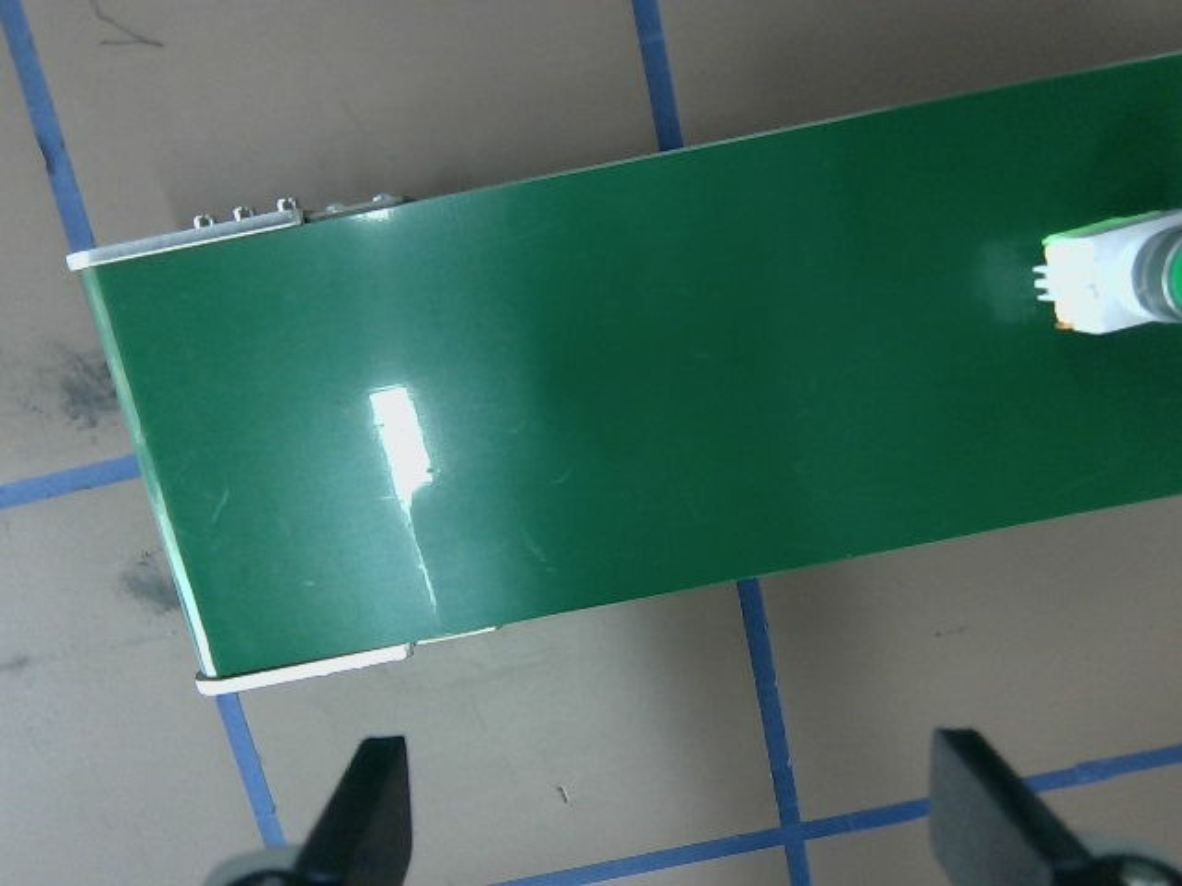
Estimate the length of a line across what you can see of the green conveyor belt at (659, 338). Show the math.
True span: about 14.9 cm
Opposite edges: (624, 162), (709, 583)
Span in the image = sqrt((709 - 624)^2 + (583 - 162)^2) = 429 px
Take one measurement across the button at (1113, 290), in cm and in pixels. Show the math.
True span: about 3.4 cm
Opposite edges: (1104, 222), (1119, 328)
Span in the image = sqrt((1119 - 1104)^2 + (328 - 222)^2) = 107 px
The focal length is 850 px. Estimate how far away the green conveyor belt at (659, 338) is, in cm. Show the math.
Depth = focal length * true span / span in the image = 850 * 14.9 / 429 = 29.5 cm
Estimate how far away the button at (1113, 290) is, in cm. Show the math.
Depth = focal length * true span / span in the image = 850 * 3.4 / 107 = 27.0 cm
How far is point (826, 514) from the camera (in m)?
0.303
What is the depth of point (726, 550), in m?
0.305
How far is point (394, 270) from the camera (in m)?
0.288
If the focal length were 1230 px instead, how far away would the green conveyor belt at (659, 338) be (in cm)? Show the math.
Depth = focal length * true span / span in the image = 1230 * 14.9 / 429 = 42.7 cm
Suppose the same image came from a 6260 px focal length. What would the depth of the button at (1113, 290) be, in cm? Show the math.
Depth = focal length * true span / span in the image = 6260 * 3.4 / 107 = 198.9 cm
